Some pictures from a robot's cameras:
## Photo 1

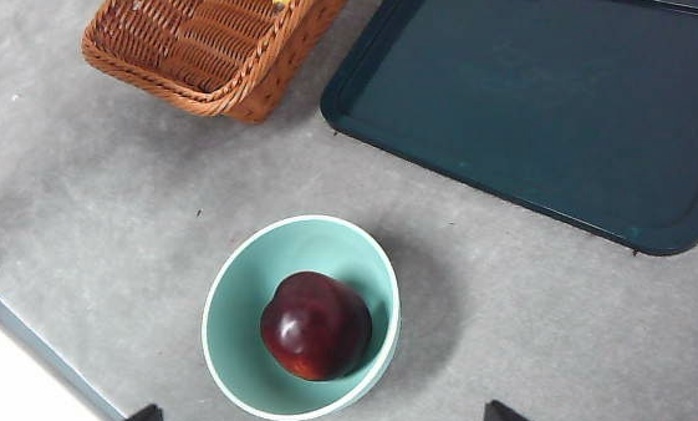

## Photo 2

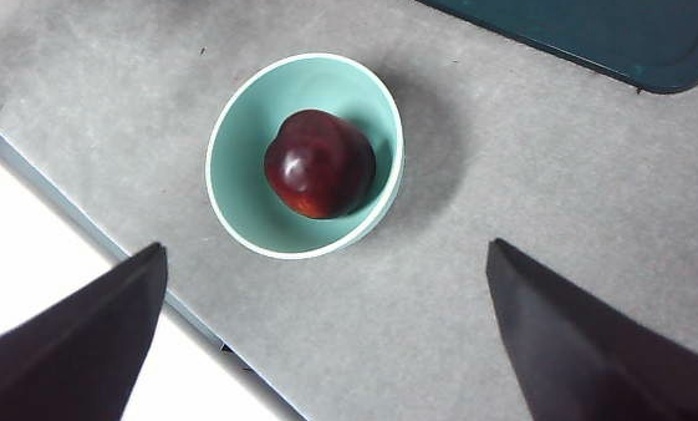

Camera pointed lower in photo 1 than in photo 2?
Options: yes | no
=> no
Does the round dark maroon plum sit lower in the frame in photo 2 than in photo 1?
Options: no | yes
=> no
